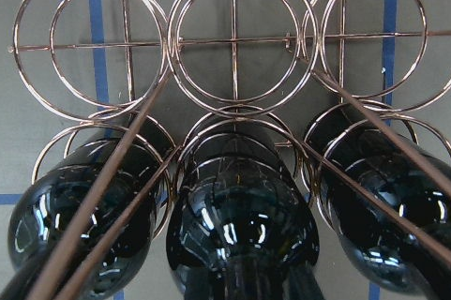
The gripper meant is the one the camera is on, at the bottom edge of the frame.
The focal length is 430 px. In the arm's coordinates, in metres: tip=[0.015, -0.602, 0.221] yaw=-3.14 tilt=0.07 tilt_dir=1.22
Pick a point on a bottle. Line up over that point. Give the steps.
Bottle: at (386, 255)
Where the gripper would land: (237, 161)
Gap right in the picture ≈ 0.068 m
Gap up in the picture ≈ -0.009 m
Picture right, in the arm's axes = (cos(yaw), sin(yaw)) = (cos(-3.14), sin(-3.14)) = (-1.000, -0.002)
Picture up, in the arm's axes = (-sin(yaw), cos(yaw)) = (0.002, -1.000)
Move = gap right × picture right + gap up × picture up = 0.068 × (-1.000, -0.002) + (-0.009) × (0.002, -1.000) = (-0.068, 0.009) m
Target = tip + move = (0.015, -0.602) + (-0.068, 0.009) = (-0.053, -0.593) m
Length of the move = √((-0.068)² + 0.009²) = 0.069 m
Lined up already (within 0.02 m)? 0.069 ≥ 0.02, so no
